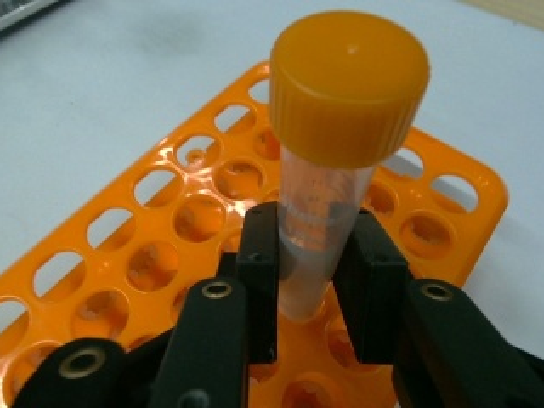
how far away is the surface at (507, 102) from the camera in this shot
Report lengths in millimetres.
It's about 224 millimeters away.
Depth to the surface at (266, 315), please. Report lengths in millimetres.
Roughly 75 millimeters.
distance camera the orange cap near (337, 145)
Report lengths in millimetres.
47 millimeters from the camera.
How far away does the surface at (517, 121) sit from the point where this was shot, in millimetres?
Depth: 217 millimeters.
